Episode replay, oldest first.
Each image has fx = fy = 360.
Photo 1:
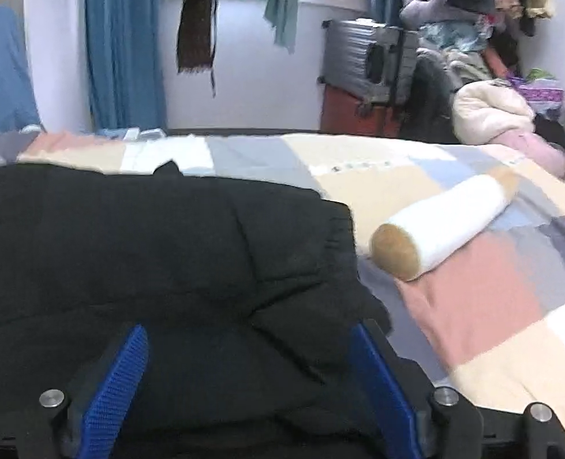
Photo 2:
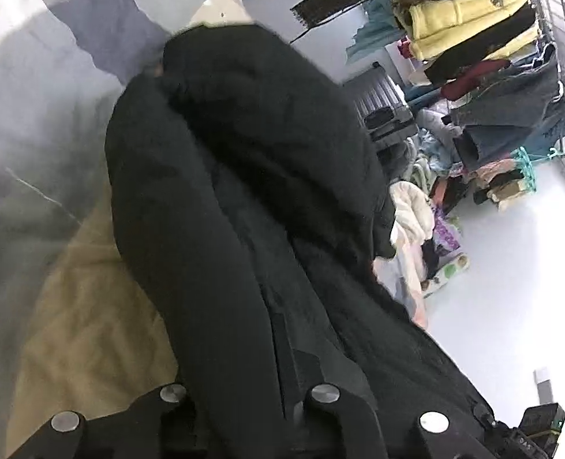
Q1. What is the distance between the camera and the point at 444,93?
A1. 1.852 m

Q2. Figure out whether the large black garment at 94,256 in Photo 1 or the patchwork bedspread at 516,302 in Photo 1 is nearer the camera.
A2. the large black garment

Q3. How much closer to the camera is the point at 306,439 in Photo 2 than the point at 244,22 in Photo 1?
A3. 1.726 m

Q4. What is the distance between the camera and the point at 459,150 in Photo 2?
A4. 1.863 m

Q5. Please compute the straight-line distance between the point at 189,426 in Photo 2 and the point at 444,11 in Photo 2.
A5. 1.592 m

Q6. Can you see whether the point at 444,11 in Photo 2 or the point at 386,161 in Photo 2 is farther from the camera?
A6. the point at 386,161 in Photo 2

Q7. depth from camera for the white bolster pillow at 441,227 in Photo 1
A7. 0.407 m

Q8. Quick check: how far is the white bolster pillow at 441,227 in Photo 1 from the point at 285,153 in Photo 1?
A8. 0.351 m

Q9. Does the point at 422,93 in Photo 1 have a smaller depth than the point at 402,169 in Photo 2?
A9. yes

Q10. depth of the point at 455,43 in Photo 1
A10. 1.550 m

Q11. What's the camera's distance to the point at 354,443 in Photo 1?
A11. 0.196 m

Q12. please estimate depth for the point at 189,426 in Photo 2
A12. 0.074 m

